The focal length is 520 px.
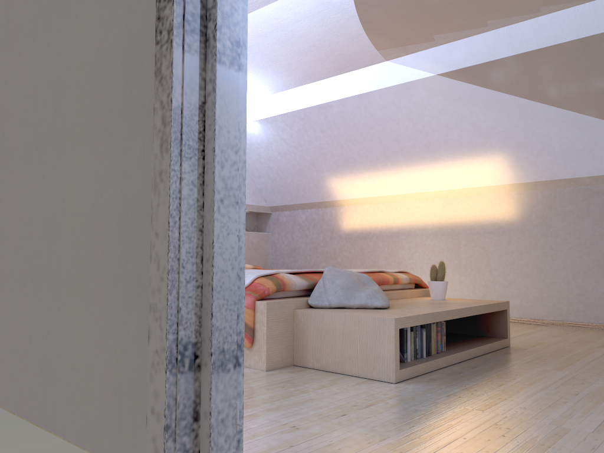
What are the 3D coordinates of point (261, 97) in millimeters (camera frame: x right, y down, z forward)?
(-454, -1427, 5793)

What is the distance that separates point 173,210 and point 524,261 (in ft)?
14.7

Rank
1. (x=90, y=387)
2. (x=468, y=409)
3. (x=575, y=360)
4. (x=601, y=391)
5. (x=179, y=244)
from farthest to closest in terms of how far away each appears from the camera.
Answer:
(x=575, y=360) → (x=601, y=391) → (x=468, y=409) → (x=90, y=387) → (x=179, y=244)

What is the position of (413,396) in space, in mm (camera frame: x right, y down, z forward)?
(472, 723, 2221)

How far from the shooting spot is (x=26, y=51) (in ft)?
6.88

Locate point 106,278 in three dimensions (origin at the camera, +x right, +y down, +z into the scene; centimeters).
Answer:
(-59, 16, 158)

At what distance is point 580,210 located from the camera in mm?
4597

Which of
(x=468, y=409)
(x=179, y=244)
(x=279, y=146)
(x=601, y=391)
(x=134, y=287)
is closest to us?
(x=179, y=244)

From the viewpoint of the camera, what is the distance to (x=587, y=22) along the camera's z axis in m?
3.73

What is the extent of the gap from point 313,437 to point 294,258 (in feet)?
16.8

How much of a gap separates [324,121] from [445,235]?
1741 mm

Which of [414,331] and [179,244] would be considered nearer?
[179,244]

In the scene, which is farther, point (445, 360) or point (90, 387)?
point (445, 360)

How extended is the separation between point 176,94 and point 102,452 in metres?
1.09

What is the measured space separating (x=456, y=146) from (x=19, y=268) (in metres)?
4.00

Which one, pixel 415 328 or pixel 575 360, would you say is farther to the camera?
pixel 575 360

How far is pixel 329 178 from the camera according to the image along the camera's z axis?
241 inches

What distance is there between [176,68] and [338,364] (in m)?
1.93

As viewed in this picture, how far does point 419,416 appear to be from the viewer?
1.94 m

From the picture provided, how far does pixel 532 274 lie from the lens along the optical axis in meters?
4.83

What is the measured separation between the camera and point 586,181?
4.54 metres

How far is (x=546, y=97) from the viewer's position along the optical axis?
423 cm

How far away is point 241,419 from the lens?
118 centimetres
